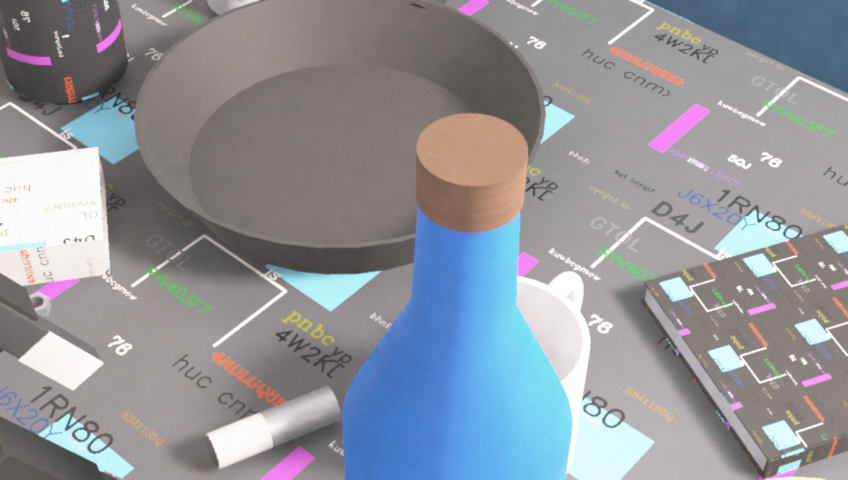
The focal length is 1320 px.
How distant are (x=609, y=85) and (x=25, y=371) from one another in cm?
41.1

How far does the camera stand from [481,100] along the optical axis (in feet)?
2.73

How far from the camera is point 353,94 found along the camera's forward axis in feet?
2.78

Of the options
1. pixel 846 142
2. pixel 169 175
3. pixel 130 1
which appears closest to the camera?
pixel 169 175

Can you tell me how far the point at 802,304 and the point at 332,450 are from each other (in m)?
0.26

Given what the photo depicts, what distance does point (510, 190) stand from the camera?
1.148 ft

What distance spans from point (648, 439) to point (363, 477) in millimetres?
274

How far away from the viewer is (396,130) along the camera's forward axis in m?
0.82

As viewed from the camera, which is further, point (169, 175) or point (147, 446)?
point (169, 175)

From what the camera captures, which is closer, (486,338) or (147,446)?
(486,338)

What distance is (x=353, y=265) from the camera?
722mm

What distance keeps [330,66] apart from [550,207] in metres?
0.19

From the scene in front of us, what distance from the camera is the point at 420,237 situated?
370 millimetres

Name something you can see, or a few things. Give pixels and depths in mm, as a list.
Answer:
- pan [322, 122]: 827 mm

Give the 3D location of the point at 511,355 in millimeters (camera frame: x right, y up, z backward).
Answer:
(26, -35, -395)

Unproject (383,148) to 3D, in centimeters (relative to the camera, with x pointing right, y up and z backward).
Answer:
(-2.5, 5.6, -81.0)

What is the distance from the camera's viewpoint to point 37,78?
82.0 cm

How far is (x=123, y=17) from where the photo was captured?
2.986 feet
